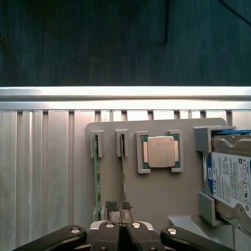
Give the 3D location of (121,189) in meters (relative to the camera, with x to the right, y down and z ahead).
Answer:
(-0.007, 0.093, 0.299)

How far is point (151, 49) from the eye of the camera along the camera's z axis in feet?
4.00

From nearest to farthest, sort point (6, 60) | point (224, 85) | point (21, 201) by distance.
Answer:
point (21, 201) < point (6, 60) < point (224, 85)

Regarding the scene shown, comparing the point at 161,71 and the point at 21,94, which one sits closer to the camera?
the point at 21,94

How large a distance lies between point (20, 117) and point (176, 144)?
23.7 cm

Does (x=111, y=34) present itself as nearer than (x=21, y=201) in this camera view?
No

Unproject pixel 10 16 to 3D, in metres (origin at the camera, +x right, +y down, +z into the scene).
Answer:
(-0.682, -0.647, 1.163)

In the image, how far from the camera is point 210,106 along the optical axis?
32.5cm

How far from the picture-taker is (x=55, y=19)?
118.6cm

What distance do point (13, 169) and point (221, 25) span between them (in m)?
1.40

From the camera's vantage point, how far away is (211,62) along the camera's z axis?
1246 mm

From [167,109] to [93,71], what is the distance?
0.94 m

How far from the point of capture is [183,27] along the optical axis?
4.106 feet

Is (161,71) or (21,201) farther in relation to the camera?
(161,71)

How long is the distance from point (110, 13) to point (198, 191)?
47.31 inches

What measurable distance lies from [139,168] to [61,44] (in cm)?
110.5

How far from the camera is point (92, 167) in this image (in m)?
0.30

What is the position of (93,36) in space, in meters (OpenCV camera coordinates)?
(-0.189, -0.522, 1.196)

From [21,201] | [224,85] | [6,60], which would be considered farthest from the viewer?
[224,85]

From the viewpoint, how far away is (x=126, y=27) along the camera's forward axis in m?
1.22

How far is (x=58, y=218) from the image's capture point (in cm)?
29.6

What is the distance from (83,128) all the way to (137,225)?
215 mm

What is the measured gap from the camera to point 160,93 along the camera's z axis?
321 mm
